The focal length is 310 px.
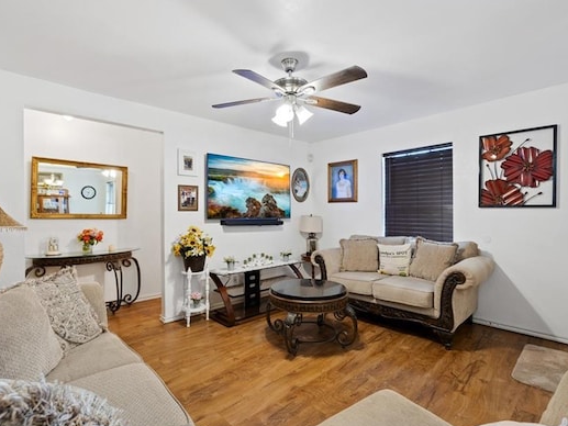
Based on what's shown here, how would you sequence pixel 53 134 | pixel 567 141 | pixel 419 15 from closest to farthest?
pixel 419 15 < pixel 567 141 < pixel 53 134

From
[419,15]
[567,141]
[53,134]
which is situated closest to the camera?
[419,15]

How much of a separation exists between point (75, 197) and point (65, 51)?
2.15m

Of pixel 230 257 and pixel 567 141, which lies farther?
pixel 230 257

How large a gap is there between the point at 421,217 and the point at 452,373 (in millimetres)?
2069

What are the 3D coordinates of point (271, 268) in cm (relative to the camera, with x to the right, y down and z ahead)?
(-18, 78, 435)

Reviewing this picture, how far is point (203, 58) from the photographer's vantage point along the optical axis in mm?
2354

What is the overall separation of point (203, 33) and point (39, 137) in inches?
112

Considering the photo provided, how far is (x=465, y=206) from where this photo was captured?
12.0ft

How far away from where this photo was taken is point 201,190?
151 inches

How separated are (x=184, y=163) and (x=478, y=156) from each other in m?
3.32

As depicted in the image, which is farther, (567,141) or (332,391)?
(567,141)

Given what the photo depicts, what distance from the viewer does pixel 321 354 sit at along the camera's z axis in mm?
2715

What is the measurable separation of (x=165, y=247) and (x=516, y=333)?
151 inches

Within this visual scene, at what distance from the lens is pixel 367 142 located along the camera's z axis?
4.50 metres

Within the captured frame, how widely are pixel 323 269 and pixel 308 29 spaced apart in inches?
104

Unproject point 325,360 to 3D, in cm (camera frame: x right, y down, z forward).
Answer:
(34, 123, 260)

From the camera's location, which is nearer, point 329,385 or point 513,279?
point 329,385

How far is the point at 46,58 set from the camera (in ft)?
7.58

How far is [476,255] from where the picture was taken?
3432mm

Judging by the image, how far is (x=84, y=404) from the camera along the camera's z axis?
58 centimetres

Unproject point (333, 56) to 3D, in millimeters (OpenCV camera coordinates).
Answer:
(364, -1173, 2367)

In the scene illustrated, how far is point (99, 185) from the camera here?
4031 millimetres
